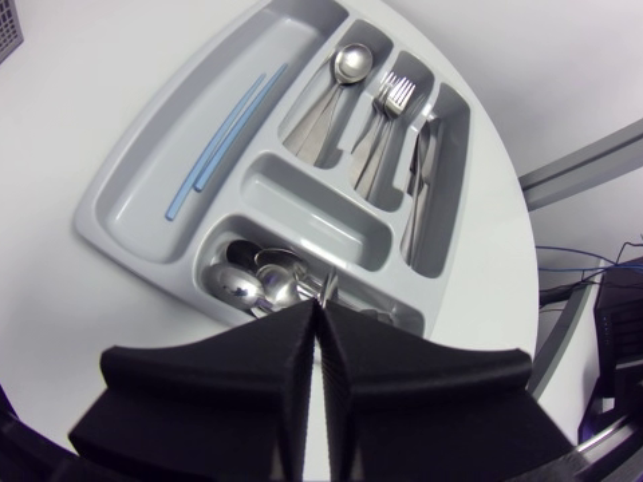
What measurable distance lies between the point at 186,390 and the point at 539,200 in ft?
1.96

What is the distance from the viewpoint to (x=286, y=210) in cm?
24.2

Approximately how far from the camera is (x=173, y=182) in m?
0.22

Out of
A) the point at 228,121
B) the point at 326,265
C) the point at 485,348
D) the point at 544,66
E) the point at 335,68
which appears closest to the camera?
the point at 326,265

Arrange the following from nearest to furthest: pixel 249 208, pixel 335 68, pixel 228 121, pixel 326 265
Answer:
pixel 249 208 → pixel 326 265 → pixel 228 121 → pixel 335 68

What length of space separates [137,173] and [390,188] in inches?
8.72

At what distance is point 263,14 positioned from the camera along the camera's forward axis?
24.3 cm

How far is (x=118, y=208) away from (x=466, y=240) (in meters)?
0.37

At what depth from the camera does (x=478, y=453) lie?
0.03 meters

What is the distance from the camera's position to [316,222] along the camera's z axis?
0.25 m

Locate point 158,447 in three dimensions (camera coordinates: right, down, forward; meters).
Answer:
(-0.023, 0.030, 0.032)

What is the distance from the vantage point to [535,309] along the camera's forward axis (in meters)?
0.40

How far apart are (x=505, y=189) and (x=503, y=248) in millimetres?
113

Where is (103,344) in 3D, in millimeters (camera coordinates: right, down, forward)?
(-155, 76, 168)

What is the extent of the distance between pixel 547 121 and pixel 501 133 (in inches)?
5.22

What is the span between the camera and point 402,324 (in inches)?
10.24

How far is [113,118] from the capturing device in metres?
0.20

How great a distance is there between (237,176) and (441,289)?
19.4 centimetres

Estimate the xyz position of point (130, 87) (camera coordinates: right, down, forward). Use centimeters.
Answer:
(-17.6, -13.8, 21.3)

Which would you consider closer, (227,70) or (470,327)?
(227,70)

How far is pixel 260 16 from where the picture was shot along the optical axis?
9.57 inches

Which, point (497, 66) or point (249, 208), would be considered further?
point (497, 66)

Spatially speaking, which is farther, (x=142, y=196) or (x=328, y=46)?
(x=328, y=46)
